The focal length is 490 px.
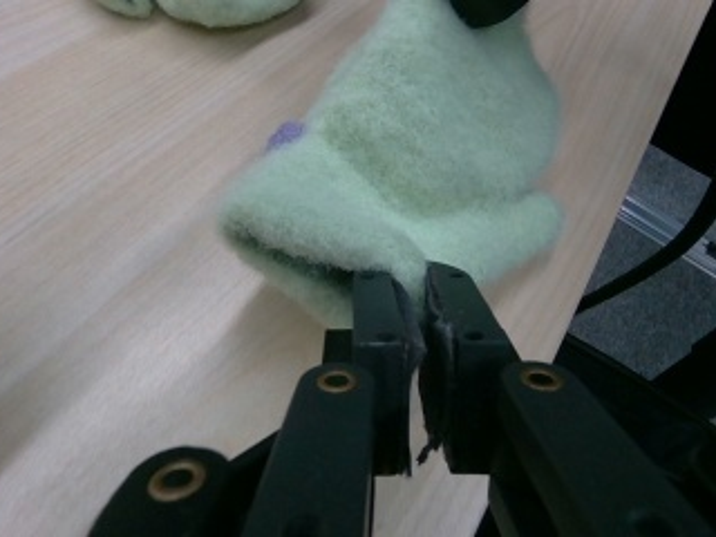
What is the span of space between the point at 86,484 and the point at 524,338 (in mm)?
121

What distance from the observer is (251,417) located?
0.121 meters

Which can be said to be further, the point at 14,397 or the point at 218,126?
the point at 218,126

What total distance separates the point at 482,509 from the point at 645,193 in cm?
119.9

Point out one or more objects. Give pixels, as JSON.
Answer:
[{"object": "mitten", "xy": [421, 157]}]

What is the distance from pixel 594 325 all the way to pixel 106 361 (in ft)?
3.456

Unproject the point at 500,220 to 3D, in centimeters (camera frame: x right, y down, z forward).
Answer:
(4.2, -1.4, 14.4)

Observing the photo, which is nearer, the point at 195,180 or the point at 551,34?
the point at 195,180

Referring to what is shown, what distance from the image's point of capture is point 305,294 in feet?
0.320

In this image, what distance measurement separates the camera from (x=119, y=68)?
16.5 centimetres

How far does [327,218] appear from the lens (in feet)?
0.304

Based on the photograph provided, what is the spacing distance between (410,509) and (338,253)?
70 mm

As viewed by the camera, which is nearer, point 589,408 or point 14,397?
point 589,408

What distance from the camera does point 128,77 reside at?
0.538 feet

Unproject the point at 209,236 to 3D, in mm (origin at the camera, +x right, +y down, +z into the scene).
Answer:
(-43, -9, 143)

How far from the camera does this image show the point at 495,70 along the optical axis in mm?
143

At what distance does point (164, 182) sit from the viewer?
0.148 m

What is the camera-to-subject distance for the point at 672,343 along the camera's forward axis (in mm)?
1015
